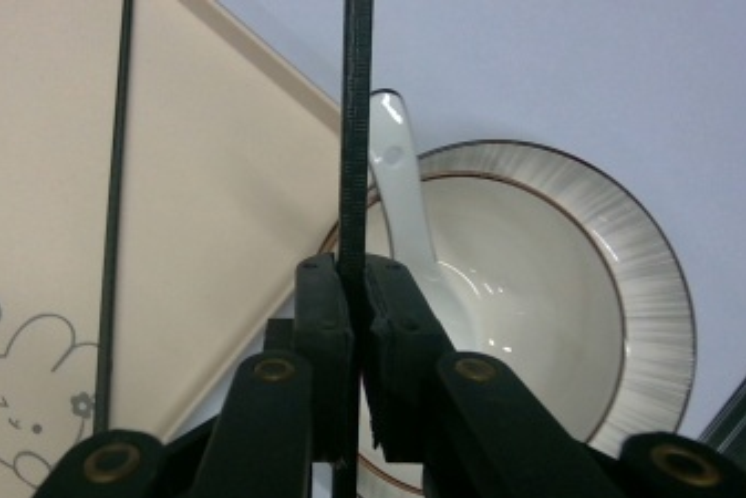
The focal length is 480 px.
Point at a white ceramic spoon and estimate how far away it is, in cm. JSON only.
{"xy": [395, 160], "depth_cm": 15.8}
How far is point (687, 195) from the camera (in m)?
0.25
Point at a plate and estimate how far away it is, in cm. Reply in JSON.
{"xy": [554, 249], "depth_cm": 18.3}
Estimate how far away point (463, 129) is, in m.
0.24
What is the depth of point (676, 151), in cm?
24.7
